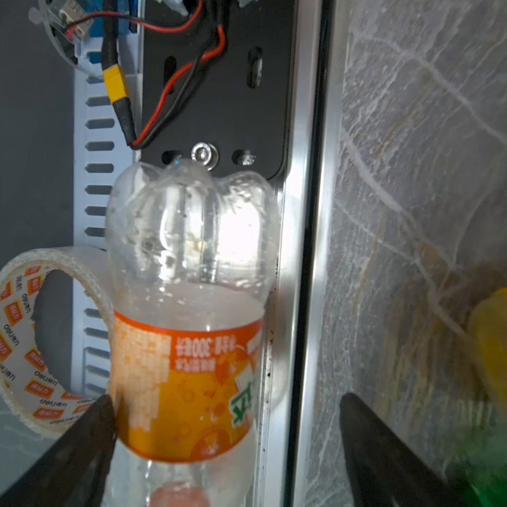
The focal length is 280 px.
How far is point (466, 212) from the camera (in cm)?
11.1
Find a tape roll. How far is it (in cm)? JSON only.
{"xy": [47, 407], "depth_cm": 15.7}
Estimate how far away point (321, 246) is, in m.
0.127
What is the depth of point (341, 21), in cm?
11.9
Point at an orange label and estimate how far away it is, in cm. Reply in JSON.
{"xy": [183, 375], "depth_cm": 8.6}
